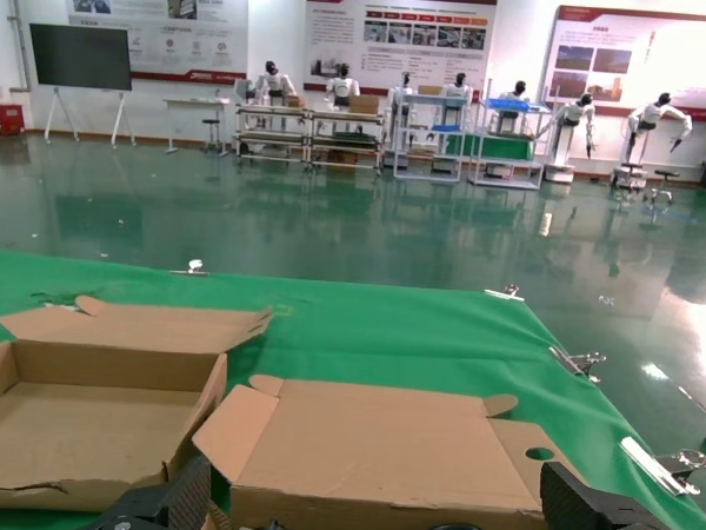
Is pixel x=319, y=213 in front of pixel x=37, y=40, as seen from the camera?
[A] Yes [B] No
A

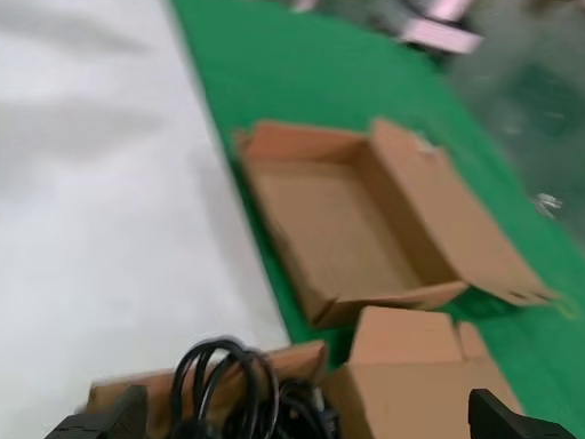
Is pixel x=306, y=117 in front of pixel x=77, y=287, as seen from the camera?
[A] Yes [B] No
B

